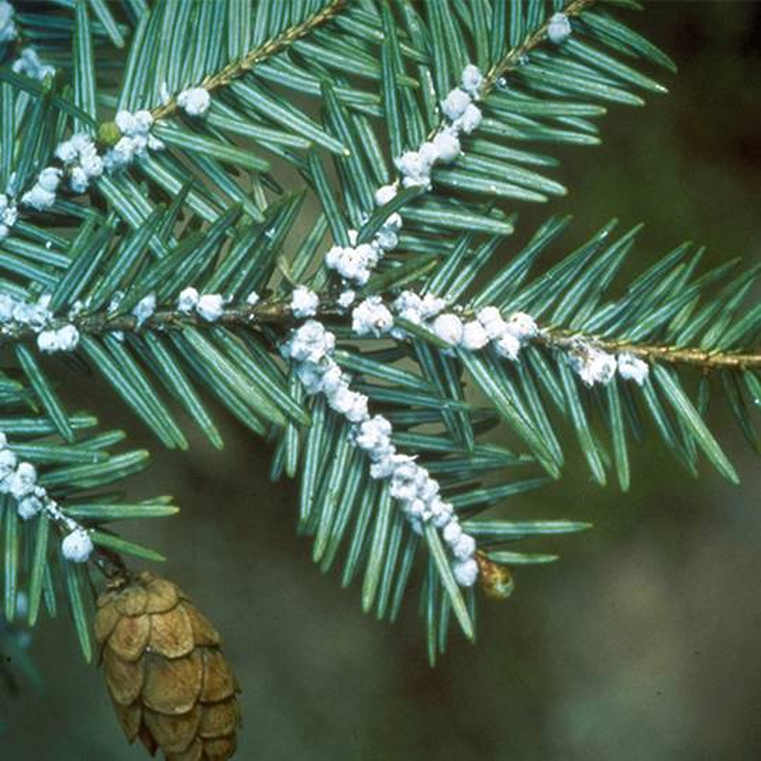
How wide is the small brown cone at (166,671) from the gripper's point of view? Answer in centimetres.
roughly 1.1 centimeters
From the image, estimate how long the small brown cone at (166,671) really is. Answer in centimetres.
Around 1.8 centimeters long.
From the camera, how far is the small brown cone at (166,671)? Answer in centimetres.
14.5 centimeters or so.
